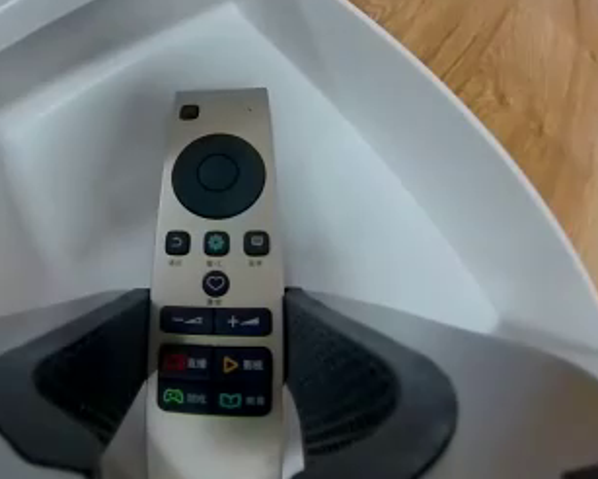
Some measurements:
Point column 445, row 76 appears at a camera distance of 16.1 cm.
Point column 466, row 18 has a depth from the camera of 17.7 cm.
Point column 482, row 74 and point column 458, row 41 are 3.0 cm apart.
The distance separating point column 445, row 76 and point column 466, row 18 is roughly 7.5 cm.
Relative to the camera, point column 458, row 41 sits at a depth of 17.0 cm.
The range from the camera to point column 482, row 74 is 16.6 cm.
